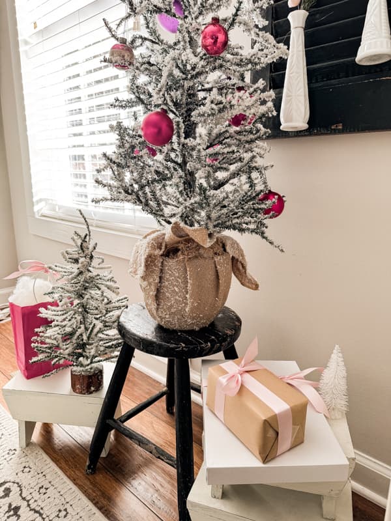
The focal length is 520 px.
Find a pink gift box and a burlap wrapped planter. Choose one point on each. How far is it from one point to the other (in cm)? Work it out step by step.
Pink gift box: pixel (25, 337), depth ≈ 155.5 cm
Burlap wrapped planter: pixel (187, 275), depth ≈ 111.3 cm
Offset in the image plane ≈ 53.4 cm
Depth offset = 155.5 - 111.3 = 44.2 cm
Total distance = sqrt(offset in the image plane^2 + depth offset^2) = sqrt(53.4^2 + 44.2^2) = 69.3 cm
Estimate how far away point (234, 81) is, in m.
1.109
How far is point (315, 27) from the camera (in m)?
1.212
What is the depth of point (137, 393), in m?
1.843
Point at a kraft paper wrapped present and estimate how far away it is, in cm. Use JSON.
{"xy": [261, 404], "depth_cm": 96.5}
